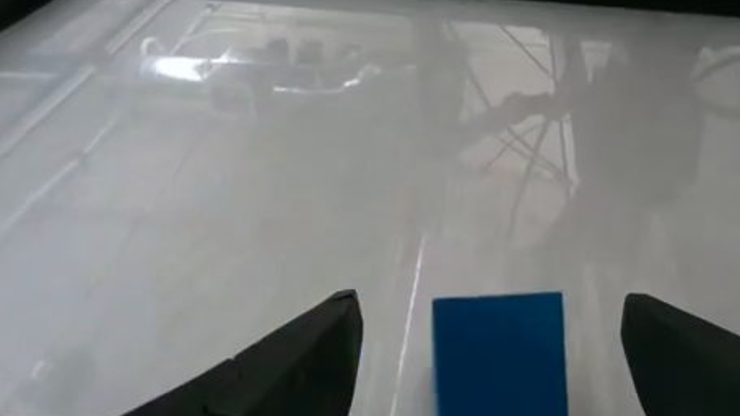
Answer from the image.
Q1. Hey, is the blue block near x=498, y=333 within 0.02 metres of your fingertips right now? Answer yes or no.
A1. yes

